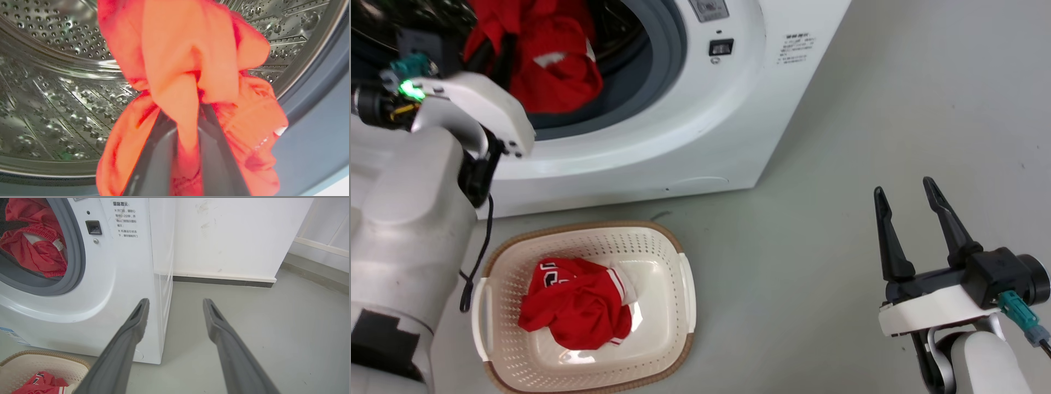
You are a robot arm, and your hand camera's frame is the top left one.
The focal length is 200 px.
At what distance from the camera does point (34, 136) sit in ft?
0.675

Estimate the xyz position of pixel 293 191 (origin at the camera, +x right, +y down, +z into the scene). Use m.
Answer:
(0.110, 0.087, 0.184)

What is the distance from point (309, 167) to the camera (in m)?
0.178

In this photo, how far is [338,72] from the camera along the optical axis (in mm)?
166

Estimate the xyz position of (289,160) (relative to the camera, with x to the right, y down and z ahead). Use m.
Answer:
(0.113, 0.062, 0.194)

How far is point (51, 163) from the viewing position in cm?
19.8

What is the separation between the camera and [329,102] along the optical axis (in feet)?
0.570

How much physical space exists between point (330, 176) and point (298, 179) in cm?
2.9

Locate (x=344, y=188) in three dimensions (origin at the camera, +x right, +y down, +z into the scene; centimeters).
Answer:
(18.3, 9.9, 20.5)

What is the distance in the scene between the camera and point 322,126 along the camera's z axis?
0.178 meters

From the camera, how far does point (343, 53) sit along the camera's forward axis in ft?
0.533

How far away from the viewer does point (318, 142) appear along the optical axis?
0.178 meters

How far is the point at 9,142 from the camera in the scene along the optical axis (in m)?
0.179
